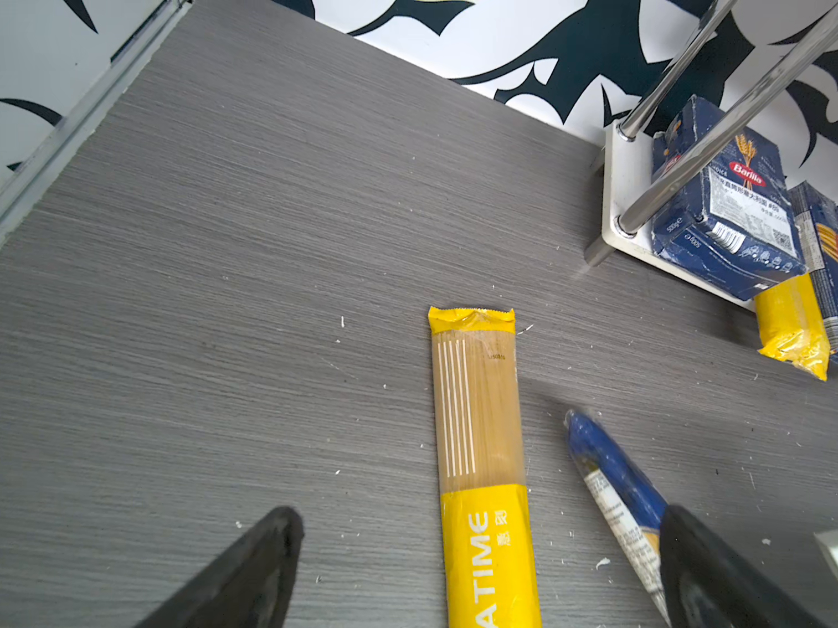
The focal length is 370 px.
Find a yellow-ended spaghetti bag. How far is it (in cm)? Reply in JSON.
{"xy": [492, 589], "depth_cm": 26.0}
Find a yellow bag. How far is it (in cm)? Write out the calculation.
Position in the image: (795, 340)
Endpoints: (762, 341), (823, 325)
Size in the image = √((823 - 762)² + (341 - 325)²) = 63 px
Actual size ≈ 7.2 cm
Distance from the camera = focal length × actual size / size in the image = 370 × 7.2 / 63 = 42.3 cm
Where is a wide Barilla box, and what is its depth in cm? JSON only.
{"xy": [724, 231], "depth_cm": 37.1}
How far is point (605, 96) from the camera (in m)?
0.562
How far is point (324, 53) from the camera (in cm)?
46.3
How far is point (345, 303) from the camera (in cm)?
34.7
